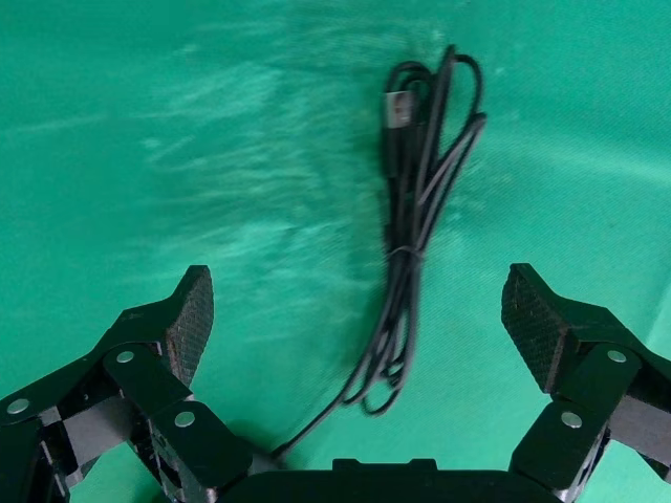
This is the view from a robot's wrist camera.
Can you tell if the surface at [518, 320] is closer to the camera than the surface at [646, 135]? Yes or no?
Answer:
Yes.
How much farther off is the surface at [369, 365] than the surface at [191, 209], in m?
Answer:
0.028 meters.
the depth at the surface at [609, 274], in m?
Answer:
0.216 meters.
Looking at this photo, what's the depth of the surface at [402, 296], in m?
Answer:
0.194 meters.
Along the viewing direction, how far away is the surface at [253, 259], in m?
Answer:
0.185 meters.
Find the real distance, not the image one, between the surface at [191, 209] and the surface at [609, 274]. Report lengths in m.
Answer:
0.192 meters.
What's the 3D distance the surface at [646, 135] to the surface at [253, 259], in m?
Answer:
0.178 meters.
